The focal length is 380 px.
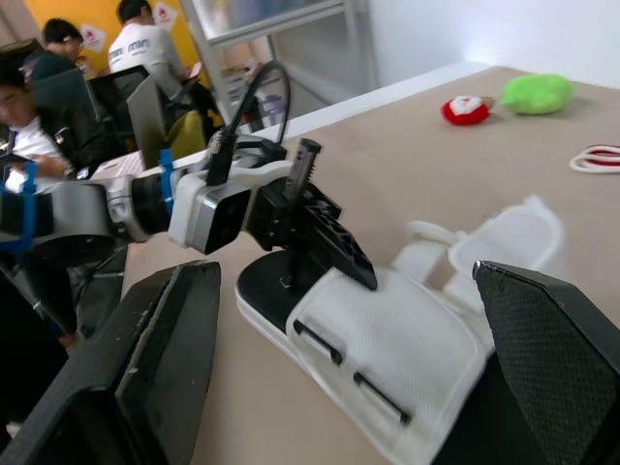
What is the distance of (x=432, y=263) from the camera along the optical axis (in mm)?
268

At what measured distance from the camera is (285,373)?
0.301 meters

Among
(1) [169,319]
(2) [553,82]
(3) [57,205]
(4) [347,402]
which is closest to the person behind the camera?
(1) [169,319]

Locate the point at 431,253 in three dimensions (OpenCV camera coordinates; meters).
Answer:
(0.086, 0.013, 0.273)

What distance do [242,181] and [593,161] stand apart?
41.6cm

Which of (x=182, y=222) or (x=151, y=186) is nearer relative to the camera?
(x=182, y=222)

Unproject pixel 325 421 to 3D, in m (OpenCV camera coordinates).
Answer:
(0.010, 0.129, 0.260)

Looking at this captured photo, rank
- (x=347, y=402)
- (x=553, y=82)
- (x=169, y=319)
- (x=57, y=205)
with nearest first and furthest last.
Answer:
(x=169, y=319)
(x=347, y=402)
(x=57, y=205)
(x=553, y=82)

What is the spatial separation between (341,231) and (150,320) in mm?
190

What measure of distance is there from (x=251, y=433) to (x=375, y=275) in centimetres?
14.4

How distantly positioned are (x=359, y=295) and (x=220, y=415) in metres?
0.149

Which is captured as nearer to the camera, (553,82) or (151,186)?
(151,186)

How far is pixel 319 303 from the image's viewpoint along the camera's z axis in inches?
8.97

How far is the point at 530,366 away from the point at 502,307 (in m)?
0.015

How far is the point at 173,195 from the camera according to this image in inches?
12.83

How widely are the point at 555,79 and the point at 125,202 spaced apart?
1.963ft

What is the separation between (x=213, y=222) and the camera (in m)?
0.231

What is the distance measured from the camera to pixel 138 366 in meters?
0.058

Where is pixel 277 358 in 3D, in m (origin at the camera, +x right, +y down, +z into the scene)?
(-0.028, 0.103, 0.314)

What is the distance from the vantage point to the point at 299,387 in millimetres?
288

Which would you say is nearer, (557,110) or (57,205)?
(57,205)

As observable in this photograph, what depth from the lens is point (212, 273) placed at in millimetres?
96

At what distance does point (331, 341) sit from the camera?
0.716ft
